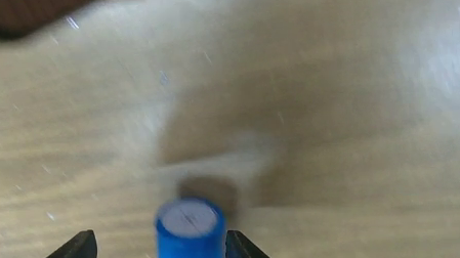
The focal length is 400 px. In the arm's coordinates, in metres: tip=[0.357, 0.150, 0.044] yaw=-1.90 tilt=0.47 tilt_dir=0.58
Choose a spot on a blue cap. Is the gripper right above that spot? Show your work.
Blue cap: at (190, 225)
Spot straight below the gripper: (167, 228)
Error right in the picture ≈ 0.008 m
Error up in the picture ≈ 0.001 m
Picture right, in the arm's axes = (cos(yaw), sin(yaw)) = (cos(-1.90), sin(-1.90)) = (-0.323, -0.946)
Picture up, in the arm's axes = (-sin(yaw), cos(yaw)) = (0.946, -0.323)
Move = error right × picture right + error up × picture up = 0.008 × (-0.323, -0.946) + 0.001 × (0.946, -0.323) = (-0.002, -0.008) m
Target = tip + move = (0.357, 0.150) + (-0.002, -0.008) = (0.355, 0.142) m
Length of the move = √((-0.002)² + (-0.008)²) = 0.008 m
Lined up (within 0.02 m)? 0.008 < 0.02, so yes
